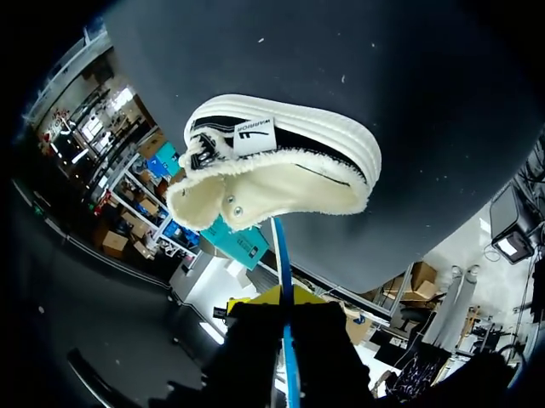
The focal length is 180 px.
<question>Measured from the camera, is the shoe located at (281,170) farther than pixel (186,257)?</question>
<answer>nope</answer>
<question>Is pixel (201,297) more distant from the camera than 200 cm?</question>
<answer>yep</answer>
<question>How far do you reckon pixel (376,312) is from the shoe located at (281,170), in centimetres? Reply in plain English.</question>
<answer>The distance separating pixel (376,312) and the shoe located at (281,170) is roughly 133.3 cm.</answer>
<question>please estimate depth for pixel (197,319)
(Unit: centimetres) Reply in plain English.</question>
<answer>Pixel (197,319) sits 321.4 cm from the camera.</answer>
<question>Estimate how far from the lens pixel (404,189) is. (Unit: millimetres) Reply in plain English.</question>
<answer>From where the picture was taken, pixel (404,189) is about 140 mm away.</answer>
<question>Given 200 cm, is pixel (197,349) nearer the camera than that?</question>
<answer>nope</answer>
